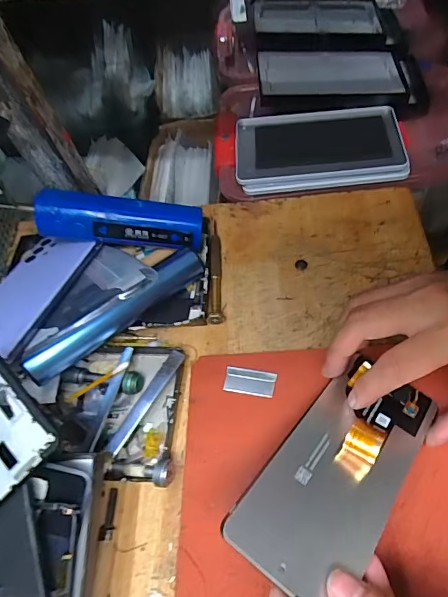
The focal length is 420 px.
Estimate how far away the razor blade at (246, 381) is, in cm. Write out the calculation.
Opposite edges: (224, 378), (275, 386)
Physical size ≈ 3.9 cm
Apparent size = √((275 - 224)² + (386 - 378)²) = 52 px
Distance = focal length · physical size / apparent size = 420 · 3.9 / 52 = 31.5 cm
